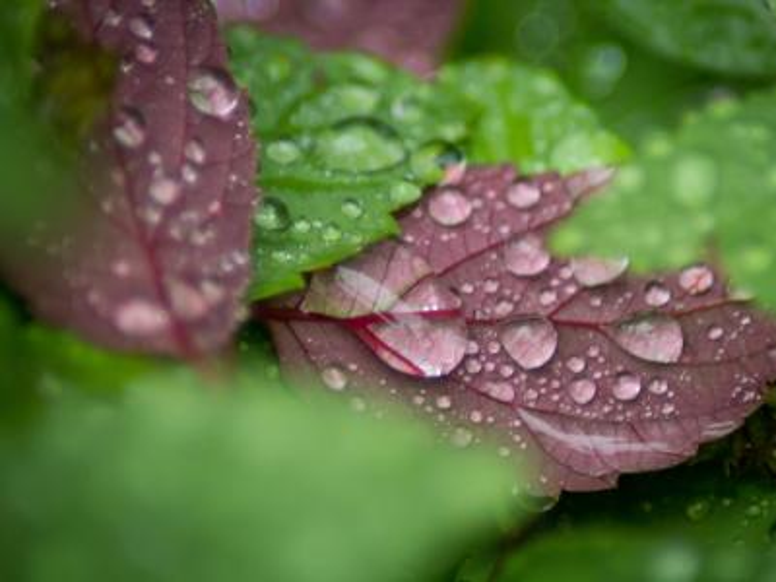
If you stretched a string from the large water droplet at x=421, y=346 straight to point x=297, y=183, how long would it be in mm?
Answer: Approximately 19 millimetres.
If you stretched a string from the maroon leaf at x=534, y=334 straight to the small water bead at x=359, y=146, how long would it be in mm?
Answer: Approximately 25 millimetres.
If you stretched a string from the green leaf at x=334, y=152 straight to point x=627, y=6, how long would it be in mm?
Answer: Approximately 42 millimetres.
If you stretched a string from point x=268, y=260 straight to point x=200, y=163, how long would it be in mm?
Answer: Approximately 11 millimetres.
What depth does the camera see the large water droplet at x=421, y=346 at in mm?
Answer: Approximately 155 millimetres.
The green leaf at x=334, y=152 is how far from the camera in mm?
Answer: Approximately 165 millimetres.
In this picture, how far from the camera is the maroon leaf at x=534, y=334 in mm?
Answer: Around 155 millimetres.
